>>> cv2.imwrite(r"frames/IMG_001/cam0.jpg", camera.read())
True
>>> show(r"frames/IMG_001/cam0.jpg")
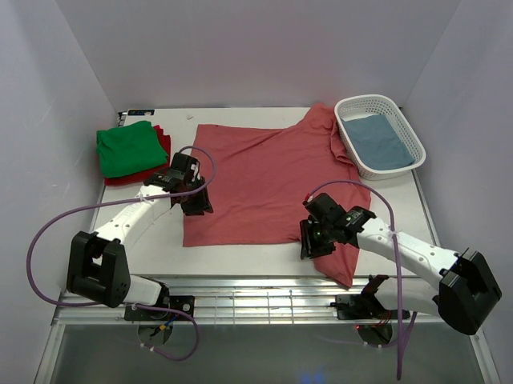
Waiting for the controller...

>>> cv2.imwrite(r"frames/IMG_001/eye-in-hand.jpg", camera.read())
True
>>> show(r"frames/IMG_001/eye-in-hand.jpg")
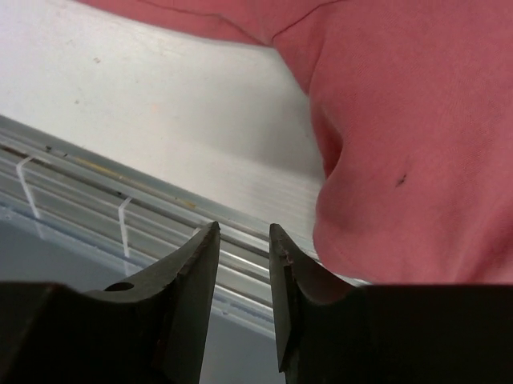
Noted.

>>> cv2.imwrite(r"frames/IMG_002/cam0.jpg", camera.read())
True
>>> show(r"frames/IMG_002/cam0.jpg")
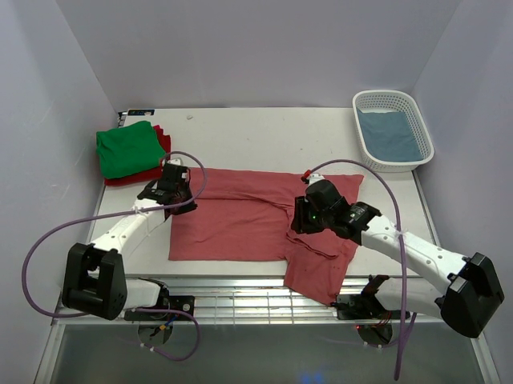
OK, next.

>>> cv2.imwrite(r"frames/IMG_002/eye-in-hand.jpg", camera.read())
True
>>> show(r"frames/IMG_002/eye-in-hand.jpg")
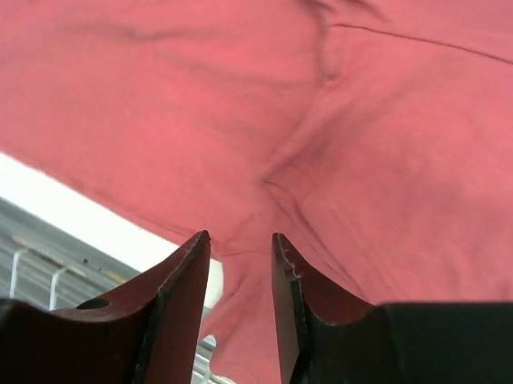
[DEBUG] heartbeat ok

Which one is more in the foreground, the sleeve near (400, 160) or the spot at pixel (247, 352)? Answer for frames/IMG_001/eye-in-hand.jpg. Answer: sleeve near (400, 160)
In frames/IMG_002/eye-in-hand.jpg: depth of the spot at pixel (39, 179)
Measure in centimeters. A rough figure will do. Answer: 31
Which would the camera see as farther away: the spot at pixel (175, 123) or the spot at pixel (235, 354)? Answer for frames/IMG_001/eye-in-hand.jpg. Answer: spot at pixel (235, 354)
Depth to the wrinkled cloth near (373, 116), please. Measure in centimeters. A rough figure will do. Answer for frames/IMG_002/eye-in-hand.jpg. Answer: 21
